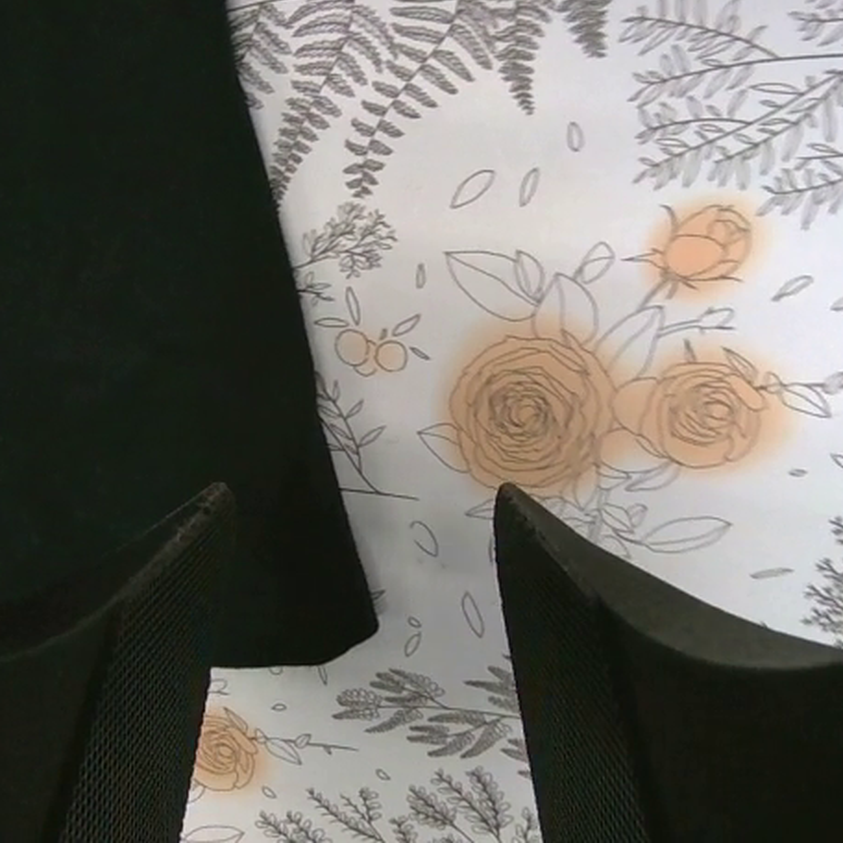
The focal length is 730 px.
Is the tool tip left of the black cloth @ 45,335? (Y/N)
Answer: N.
I want to know how far the black cloth @ 45,335 is from the camera. In inches, please. Reply in plain English.
Answer: About 7.9 inches from the camera.
